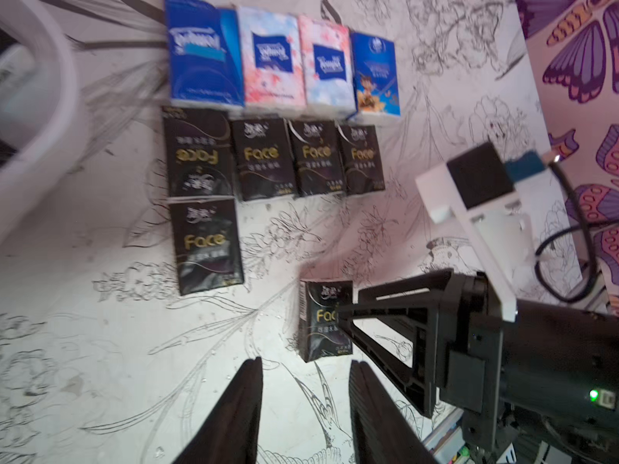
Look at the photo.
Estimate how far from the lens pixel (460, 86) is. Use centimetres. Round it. 34 cm
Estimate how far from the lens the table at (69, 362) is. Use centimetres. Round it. 17 cm
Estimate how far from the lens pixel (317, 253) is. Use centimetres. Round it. 25 cm
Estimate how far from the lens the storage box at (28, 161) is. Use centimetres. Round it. 12 cm
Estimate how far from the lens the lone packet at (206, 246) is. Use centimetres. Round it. 19 cm
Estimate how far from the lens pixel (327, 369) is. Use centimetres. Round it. 25 cm
